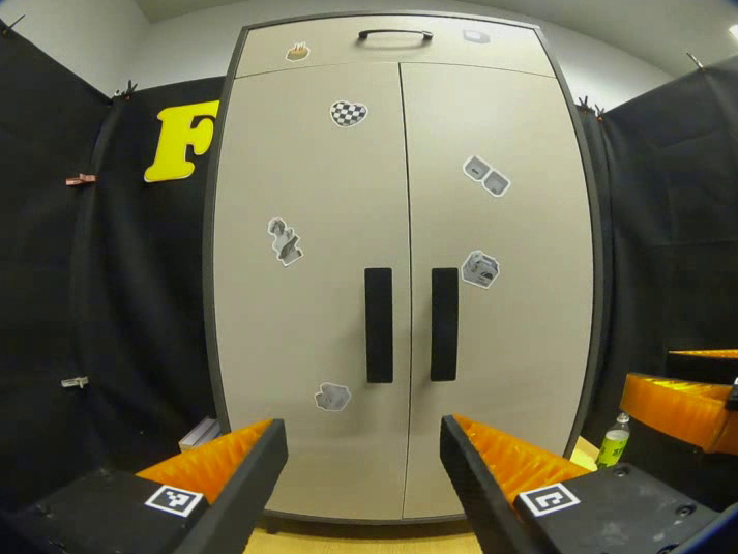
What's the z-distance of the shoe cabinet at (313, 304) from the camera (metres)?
Somewhere near 0.395 metres.

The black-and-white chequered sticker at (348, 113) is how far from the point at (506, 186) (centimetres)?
approx 23.6 centimetres

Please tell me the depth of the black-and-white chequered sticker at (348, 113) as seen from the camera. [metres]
About 0.392 metres.

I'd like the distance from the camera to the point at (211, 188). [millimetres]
Looks like 400 millimetres.

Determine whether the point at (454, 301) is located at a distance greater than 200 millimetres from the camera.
yep

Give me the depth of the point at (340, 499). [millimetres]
Roughly 398 millimetres.

